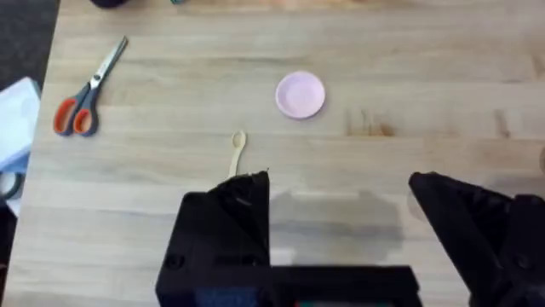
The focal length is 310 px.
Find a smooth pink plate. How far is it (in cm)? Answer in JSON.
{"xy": [300, 94], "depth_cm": 49.7}
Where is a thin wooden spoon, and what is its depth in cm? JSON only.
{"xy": [237, 149], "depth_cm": 49.8}
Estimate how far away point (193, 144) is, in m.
0.510
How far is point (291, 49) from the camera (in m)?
0.524
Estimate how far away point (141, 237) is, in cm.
49.0
